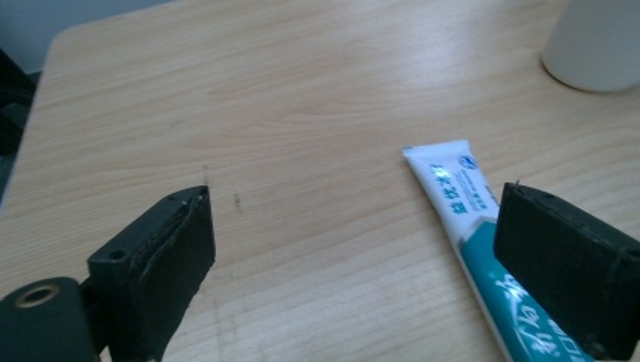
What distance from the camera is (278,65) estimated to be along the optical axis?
29.9 centimetres

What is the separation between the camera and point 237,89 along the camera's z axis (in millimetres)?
287

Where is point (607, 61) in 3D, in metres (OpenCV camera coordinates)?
(0.194, -0.081, 0.220)

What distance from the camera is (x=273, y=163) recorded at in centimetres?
23.8

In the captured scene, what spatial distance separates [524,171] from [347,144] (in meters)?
0.118

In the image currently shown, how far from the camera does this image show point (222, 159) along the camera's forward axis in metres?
0.245

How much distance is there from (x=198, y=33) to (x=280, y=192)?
0.227m

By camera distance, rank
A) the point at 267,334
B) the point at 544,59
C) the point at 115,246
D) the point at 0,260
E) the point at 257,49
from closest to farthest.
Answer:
the point at 115,246
the point at 267,334
the point at 0,260
the point at 544,59
the point at 257,49

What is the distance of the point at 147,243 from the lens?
0.065m

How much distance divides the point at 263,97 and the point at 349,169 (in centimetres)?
10.6

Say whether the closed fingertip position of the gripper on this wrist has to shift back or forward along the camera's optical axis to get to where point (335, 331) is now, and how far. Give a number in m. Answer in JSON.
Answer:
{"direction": "forward", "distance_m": 0.057}

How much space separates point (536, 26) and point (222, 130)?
292mm

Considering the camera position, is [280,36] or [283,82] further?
[280,36]

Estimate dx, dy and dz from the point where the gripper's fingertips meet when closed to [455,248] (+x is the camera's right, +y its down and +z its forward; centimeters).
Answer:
(6.4, 2.9, 6.4)

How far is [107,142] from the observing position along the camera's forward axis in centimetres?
26.8

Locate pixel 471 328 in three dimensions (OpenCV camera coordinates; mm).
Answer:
(77, 74, 165)

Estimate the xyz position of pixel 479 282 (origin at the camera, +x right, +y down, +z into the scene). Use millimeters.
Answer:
(78, 50, 161)

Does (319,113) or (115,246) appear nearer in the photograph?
(115,246)

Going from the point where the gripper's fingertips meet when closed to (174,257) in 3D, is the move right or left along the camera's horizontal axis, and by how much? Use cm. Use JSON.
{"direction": "left", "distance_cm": 4.2}

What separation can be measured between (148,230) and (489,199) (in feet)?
0.585

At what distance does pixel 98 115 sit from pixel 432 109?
0.285m

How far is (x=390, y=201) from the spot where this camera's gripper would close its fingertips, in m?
0.103

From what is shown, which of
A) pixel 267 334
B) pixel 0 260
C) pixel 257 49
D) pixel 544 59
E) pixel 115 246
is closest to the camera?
pixel 115 246

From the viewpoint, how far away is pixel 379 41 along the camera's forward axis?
30.4cm

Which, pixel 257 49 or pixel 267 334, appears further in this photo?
pixel 257 49

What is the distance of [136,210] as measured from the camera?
0.227 metres

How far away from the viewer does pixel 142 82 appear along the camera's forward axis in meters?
0.308
